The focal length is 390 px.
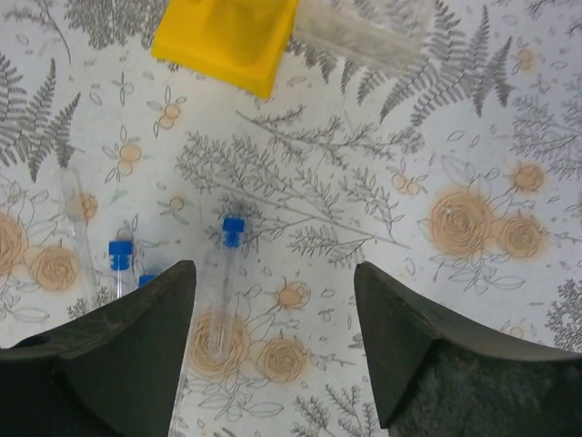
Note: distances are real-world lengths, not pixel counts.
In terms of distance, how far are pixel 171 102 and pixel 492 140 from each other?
0.211 metres

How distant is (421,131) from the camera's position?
26.0cm

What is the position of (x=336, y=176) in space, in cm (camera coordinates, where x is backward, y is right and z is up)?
(-25.2, 2.8, 2.7)

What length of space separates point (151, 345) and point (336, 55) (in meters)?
0.223

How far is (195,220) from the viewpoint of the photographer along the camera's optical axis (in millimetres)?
241

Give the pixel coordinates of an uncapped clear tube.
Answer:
[76, 228]

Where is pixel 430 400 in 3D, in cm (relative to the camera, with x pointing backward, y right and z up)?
(-7.7, 2.7, -3.5)

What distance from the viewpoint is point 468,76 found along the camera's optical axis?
10.51 inches

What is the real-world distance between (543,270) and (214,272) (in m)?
0.212

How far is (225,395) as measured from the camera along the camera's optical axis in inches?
9.16

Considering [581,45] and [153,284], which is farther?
[581,45]

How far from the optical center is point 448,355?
0.069 meters

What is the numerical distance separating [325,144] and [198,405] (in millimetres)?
178

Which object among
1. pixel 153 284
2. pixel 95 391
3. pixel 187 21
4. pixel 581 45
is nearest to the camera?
pixel 95 391

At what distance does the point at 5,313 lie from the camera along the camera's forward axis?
0.738 ft

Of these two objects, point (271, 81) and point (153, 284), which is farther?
point (271, 81)

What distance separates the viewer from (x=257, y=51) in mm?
238

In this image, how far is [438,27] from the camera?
268 mm
